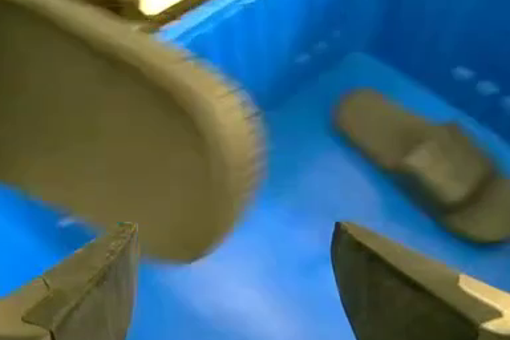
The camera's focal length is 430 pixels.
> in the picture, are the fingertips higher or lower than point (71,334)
higher
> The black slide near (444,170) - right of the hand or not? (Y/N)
Y
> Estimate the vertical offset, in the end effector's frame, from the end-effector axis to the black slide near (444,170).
down by 4.3 in
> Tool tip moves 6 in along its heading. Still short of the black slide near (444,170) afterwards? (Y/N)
Y
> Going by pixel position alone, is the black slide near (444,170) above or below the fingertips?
above
